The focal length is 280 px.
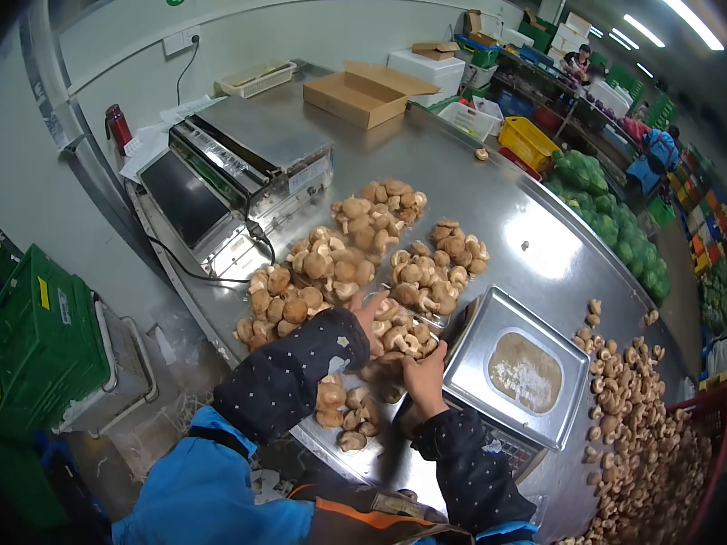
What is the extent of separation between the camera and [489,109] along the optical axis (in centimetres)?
246.0

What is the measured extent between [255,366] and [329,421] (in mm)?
227

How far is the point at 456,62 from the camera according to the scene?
1.888 meters

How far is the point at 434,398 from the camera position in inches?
14.10

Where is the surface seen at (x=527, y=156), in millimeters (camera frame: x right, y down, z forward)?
(1668, -1167, 2300)

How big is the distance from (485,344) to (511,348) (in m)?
0.066

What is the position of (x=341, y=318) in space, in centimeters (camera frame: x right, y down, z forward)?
(-3.0, 6.1, 37.4)

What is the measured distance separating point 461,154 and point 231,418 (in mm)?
1099

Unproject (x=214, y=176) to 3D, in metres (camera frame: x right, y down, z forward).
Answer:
(-0.380, -0.242, 0.607)

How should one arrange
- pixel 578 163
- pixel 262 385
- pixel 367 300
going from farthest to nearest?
pixel 578 163 → pixel 367 300 → pixel 262 385

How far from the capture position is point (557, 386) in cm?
45.3

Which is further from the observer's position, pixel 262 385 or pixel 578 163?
pixel 578 163

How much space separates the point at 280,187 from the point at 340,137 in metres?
0.570

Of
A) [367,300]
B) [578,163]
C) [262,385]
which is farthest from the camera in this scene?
[578,163]

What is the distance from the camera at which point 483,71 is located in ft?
7.721

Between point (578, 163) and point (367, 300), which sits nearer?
point (367, 300)

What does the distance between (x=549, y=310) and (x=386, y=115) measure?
2.910 ft

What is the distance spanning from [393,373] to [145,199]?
0.918 metres

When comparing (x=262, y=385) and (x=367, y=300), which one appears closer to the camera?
(x=262, y=385)

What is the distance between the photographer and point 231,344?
21.41 inches

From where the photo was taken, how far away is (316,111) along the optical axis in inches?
41.00

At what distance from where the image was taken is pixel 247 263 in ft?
2.182

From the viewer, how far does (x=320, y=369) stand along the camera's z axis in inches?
12.82
